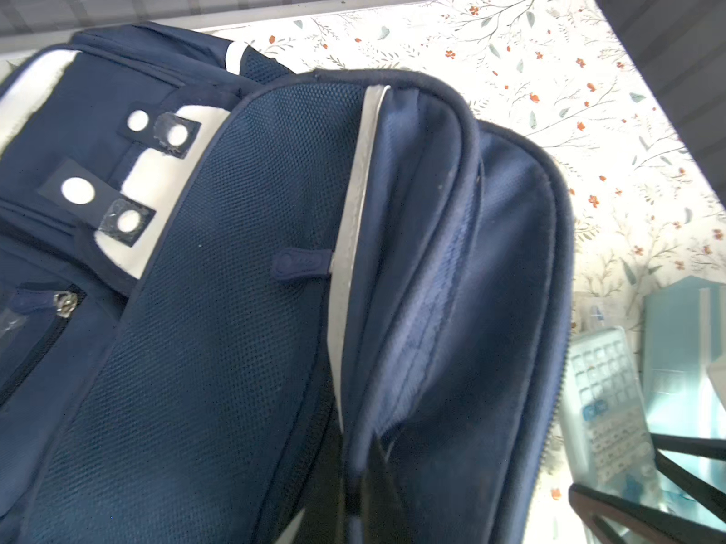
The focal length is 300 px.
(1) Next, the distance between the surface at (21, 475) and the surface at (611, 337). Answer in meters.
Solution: 0.371 meters
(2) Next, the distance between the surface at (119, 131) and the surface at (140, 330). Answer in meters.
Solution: 0.151 meters
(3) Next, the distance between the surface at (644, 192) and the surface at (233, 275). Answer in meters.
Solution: 0.534 meters
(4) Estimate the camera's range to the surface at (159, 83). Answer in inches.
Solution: 8.6 inches
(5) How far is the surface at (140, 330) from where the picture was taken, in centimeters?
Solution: 12.5 centimeters
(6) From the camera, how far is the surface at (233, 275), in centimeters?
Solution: 12.7 centimeters
